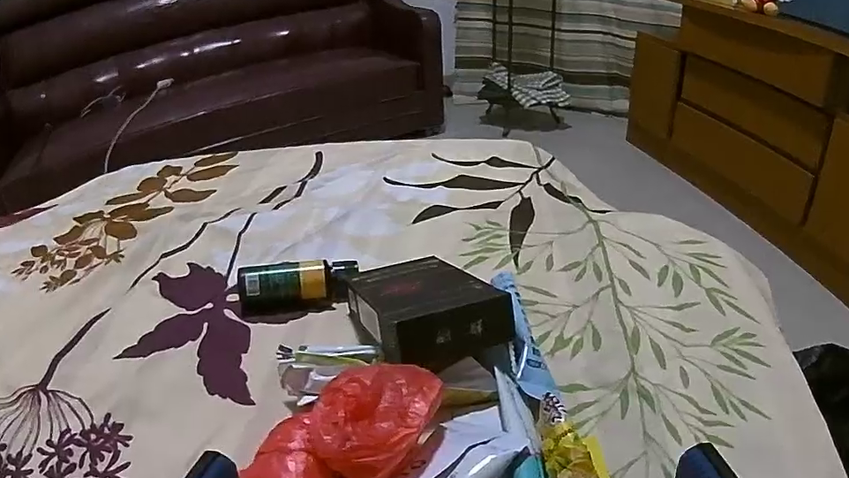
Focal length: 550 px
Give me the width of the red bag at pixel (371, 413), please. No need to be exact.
About 4 cm
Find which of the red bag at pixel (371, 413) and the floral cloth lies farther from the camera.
The floral cloth
